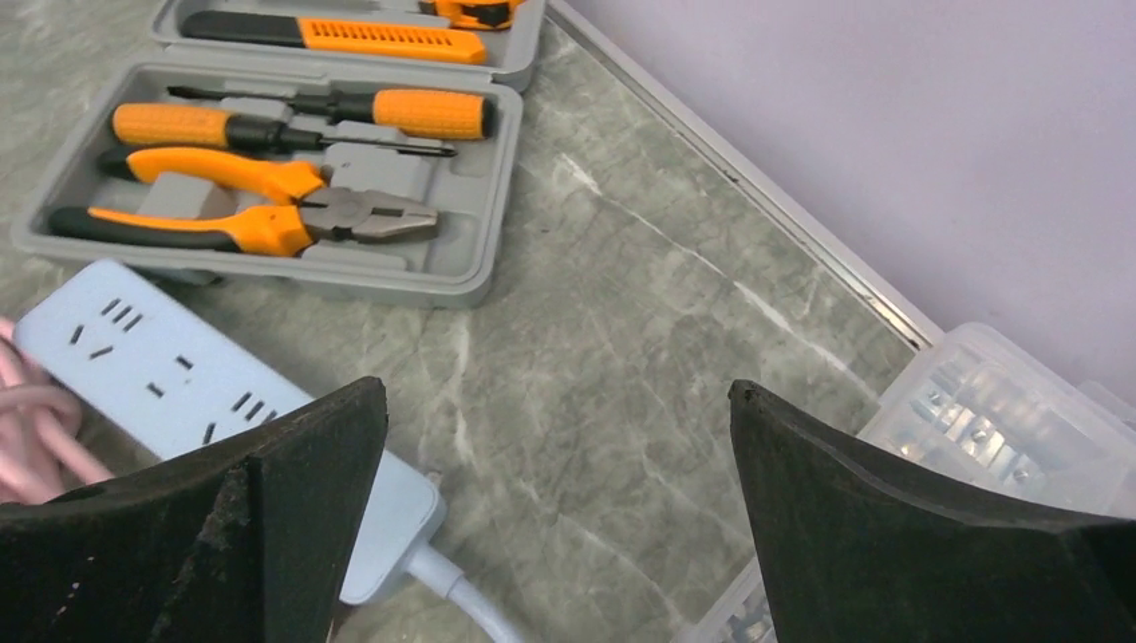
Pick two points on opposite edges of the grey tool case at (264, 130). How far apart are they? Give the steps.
Physical size ~ 19.9 cm
Opposite edges: (87, 111), (513, 157)
Size in pixels = sqrt((513 - 87)**2 + (157 - 111)**2) = 428 px
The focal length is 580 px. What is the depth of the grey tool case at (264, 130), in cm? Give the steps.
Depth = focal length * physical size / size in pixels = 580 * 19.9 / 428 = 27.0 cm
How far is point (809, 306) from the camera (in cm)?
26.4
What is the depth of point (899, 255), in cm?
29.2
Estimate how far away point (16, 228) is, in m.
0.238
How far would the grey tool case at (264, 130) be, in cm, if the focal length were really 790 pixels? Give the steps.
Depth = focal length * physical size / size in pixels = 790 * 19.9 / 428 = 36.7 cm
